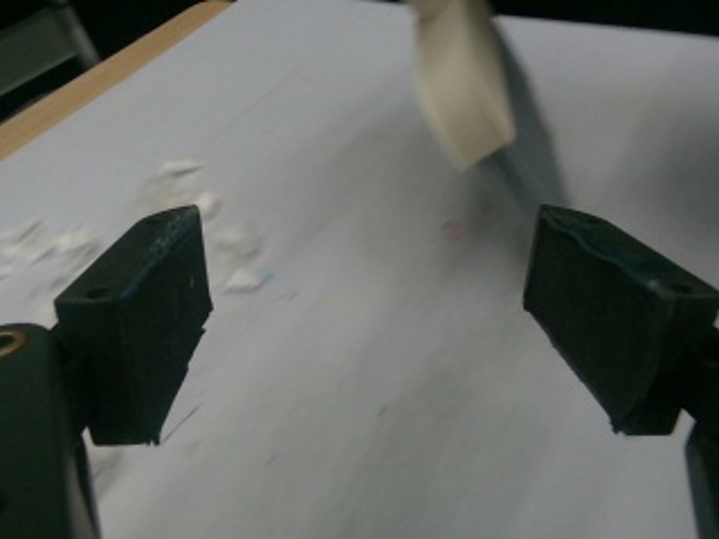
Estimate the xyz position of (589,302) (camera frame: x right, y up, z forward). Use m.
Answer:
(0.042, -0.006, 0.091)

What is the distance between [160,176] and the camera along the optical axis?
336mm

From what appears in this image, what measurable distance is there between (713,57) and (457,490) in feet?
1.195

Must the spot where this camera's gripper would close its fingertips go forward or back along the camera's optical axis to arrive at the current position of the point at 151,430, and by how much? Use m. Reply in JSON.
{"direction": "back", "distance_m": 0.028}

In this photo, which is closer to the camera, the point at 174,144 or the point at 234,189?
the point at 234,189

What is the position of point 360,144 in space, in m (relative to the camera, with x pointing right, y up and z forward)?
(0.000, 0.085, 0.335)

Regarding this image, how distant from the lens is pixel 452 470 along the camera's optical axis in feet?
0.632

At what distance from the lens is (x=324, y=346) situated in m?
0.234

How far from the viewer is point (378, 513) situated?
185mm

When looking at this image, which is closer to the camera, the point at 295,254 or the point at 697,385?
the point at 697,385

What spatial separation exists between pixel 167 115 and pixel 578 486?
0.372 meters

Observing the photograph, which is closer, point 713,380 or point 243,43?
point 713,380

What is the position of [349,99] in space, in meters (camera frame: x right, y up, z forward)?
(-0.008, 0.129, 0.372)

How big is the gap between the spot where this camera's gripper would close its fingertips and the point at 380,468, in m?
0.122

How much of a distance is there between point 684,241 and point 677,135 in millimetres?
93

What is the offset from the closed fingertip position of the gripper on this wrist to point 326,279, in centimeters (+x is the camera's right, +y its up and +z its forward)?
(-1.8, -1.0, 15.3)

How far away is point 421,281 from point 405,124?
0.464 feet

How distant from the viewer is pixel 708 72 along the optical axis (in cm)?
34.7

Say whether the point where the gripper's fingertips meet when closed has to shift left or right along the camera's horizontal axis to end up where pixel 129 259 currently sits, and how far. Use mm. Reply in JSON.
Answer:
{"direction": "left", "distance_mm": 41}

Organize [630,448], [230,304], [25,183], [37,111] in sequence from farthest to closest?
[37,111] > [25,183] > [230,304] > [630,448]

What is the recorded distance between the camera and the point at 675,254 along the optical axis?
0.818ft

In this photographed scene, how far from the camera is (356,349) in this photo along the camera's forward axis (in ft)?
0.760

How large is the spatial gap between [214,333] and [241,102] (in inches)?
8.65

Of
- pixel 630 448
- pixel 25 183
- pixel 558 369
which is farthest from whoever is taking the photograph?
pixel 25 183

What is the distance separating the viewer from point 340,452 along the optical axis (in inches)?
7.92

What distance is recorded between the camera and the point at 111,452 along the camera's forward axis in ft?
0.689

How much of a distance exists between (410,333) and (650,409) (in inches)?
6.11
